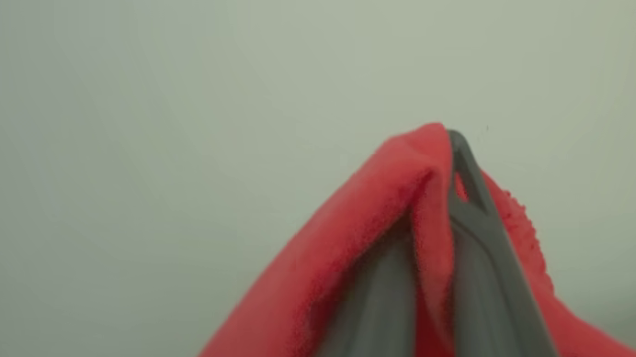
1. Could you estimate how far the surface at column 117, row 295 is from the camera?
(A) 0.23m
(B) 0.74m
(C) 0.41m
B
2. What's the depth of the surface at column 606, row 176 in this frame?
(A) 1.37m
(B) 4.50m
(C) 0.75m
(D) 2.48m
C
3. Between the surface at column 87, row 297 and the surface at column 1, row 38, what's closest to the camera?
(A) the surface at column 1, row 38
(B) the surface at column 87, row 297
A
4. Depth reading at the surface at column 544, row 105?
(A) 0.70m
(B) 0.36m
A
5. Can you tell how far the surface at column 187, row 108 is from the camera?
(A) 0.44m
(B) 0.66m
B
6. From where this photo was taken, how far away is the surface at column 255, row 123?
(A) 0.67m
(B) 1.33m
A
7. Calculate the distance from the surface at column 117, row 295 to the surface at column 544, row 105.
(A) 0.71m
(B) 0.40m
A
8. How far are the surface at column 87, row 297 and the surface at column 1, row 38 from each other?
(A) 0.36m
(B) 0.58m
A
